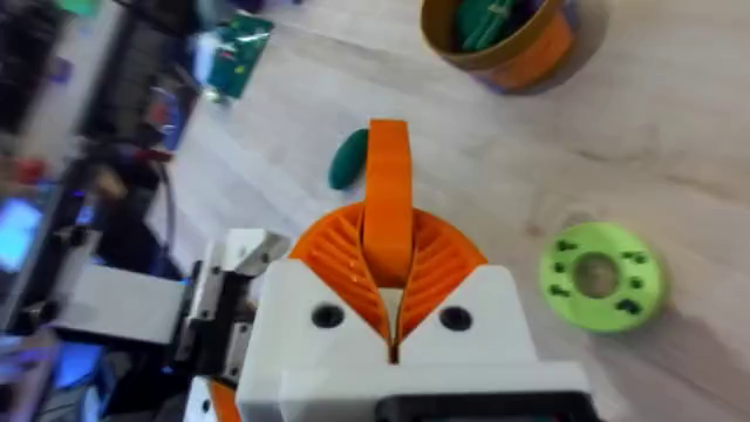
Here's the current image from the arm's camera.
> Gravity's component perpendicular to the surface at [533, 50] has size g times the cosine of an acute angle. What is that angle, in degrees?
about 85°
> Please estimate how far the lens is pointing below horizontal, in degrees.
about 47°
